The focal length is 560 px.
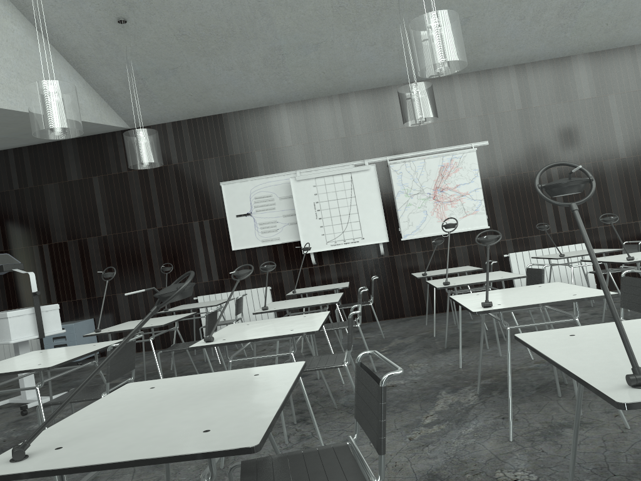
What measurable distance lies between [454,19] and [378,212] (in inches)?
149

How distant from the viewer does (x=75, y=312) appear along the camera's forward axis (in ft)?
26.8

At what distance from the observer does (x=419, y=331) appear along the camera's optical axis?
641 cm

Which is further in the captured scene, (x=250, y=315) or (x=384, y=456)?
(x=250, y=315)

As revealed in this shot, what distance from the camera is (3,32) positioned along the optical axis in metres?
5.44

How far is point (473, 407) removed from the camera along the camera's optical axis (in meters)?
3.36

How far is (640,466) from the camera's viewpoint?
2.28 m

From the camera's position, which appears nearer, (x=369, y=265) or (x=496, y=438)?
(x=496, y=438)

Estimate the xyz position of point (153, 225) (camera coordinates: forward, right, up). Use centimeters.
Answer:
(806, -243, 22)

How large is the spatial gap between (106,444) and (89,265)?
289 inches

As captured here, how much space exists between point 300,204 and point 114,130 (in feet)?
9.72

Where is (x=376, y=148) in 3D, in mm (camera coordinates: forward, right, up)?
(7820, 789, 1292)

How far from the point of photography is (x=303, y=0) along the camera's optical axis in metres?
6.15

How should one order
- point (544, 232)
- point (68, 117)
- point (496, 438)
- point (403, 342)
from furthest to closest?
point (544, 232) → point (403, 342) → point (68, 117) → point (496, 438)

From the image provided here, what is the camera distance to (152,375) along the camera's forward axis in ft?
19.8

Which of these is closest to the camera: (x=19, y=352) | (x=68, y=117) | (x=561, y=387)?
(x=561, y=387)

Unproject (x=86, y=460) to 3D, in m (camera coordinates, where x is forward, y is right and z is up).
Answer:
(1.27, -0.54, -0.50)

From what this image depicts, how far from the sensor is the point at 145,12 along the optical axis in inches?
237

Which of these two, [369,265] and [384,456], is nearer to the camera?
[384,456]

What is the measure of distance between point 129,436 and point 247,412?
0.99 ft

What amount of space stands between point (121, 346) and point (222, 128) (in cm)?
688

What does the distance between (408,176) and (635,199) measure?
306 centimetres

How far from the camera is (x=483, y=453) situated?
2.66m
